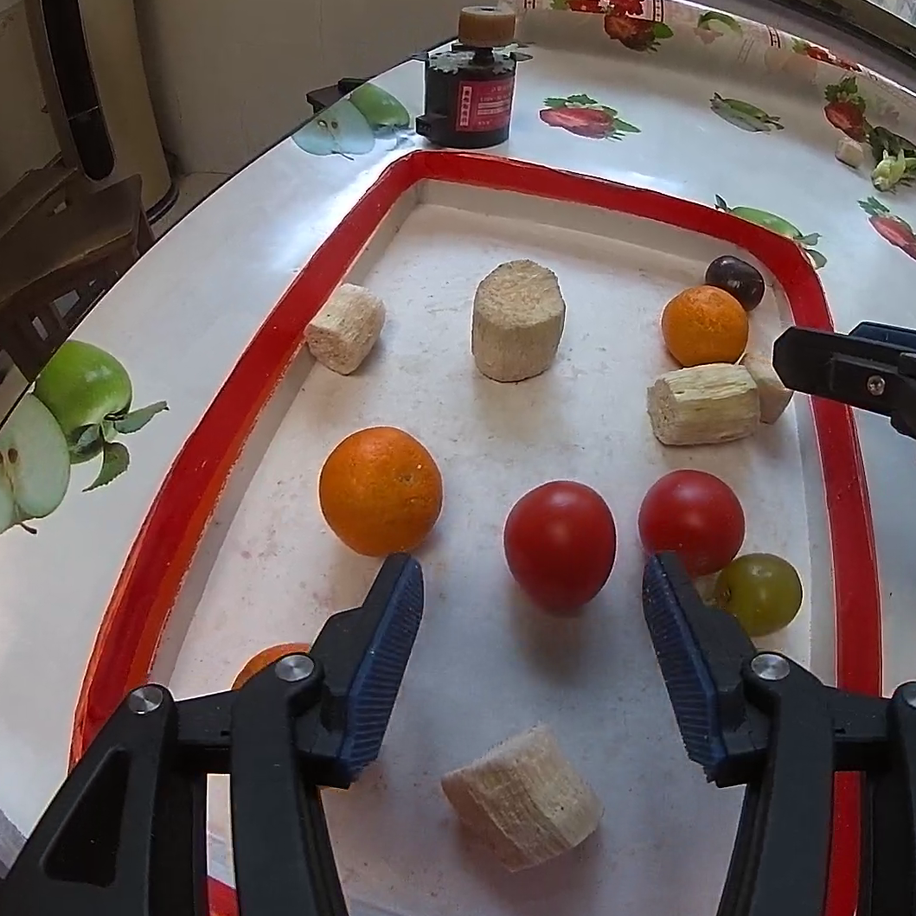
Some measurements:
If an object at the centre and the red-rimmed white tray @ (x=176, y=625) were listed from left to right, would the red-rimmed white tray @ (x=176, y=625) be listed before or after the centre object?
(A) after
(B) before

B

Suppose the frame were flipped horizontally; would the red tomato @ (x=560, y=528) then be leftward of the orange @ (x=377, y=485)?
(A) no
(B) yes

B

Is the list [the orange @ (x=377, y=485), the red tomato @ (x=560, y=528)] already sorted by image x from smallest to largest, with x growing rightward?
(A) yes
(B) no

A

